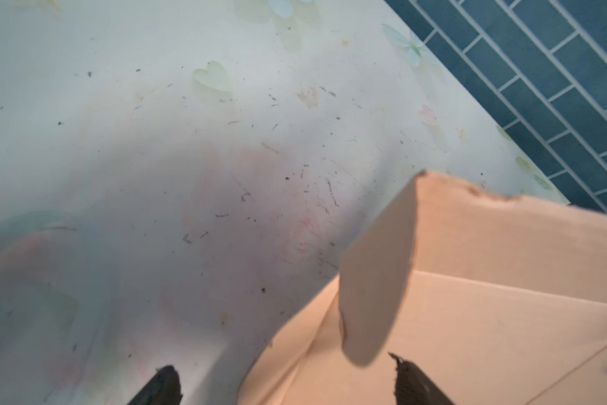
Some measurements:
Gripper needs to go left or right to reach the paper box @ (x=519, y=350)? Right, that's it.
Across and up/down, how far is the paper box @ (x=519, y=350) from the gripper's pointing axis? Go 111 millimetres right and 33 millimetres down.
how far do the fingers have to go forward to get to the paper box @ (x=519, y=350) The paper box @ (x=519, y=350) is 31 millimetres ahead.
